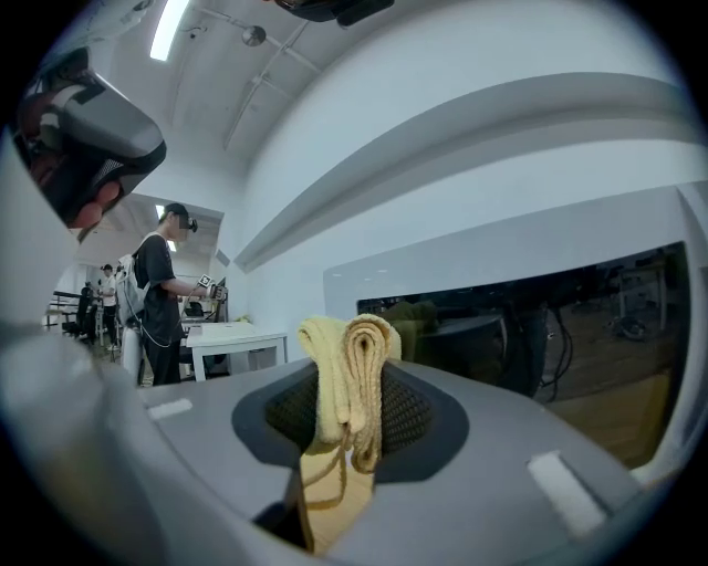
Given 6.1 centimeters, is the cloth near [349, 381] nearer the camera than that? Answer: no
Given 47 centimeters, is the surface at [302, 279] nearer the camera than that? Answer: no
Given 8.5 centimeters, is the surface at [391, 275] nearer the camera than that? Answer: no
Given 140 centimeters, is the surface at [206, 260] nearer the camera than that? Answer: no
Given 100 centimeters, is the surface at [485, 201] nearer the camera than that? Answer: yes
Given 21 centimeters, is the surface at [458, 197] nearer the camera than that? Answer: no
